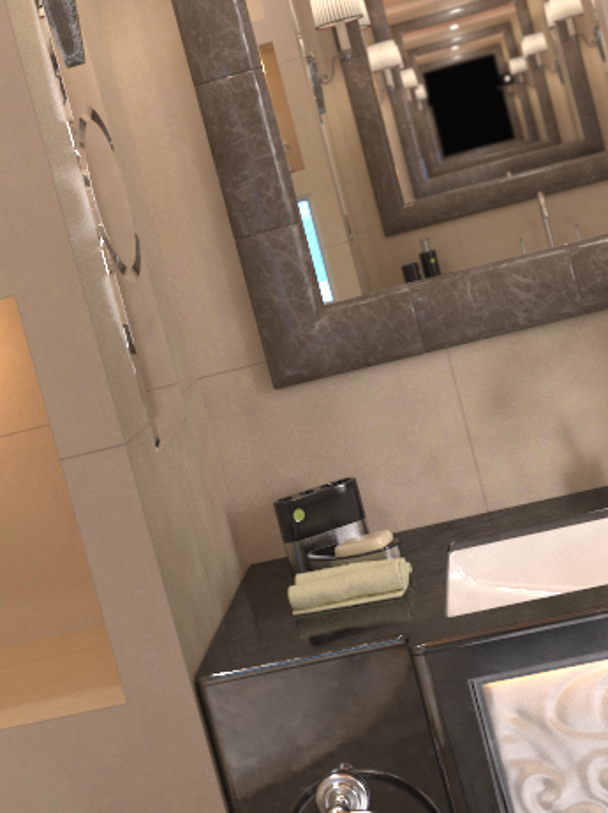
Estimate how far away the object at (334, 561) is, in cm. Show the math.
Opposite edges: (307, 560), (400, 547)
Real size ≈ 12.4 cm
Size in pixels = √((400 − 307)² + (560 − 547)²) = 94 px
Focal length ≈ 1560 px
Depth = focal length × real size ÷ size in pixels = 1560 × 12.4 ÷ 94 = 205.8 cm
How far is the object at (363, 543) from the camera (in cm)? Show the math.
Opposite edges: (333, 552), (393, 536)
Real size ≈ 8.1 cm
Size in pixels = √((393 − 333)² + (552 − 536)²) = 62 px
Depth = focal length × real size ÷ size in pixels = 1560 × 8.1 ÷ 62 = 203.8 cm
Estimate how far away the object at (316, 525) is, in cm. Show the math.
Opposite edges: (281, 538), (364, 512)
Real size ≈ 12.0 cm
Size in pixels = √((364 − 281)² + (538 − 512)²) = 87 px
Depth = focal length × real size ÷ size in pixels = 1560 × 12.0 ÷ 87 = 215.2 cm
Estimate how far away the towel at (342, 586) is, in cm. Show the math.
Opposite edges: (287, 595), (409, 573)
Real size ≈ 15.5 cm
Size in pixels = √((409 − 287)² + (595 − 573)²) = 124 px
Depth = focal length × real size ÷ size in pixels = 1560 × 15.5 ÷ 124 = 195.0 cm
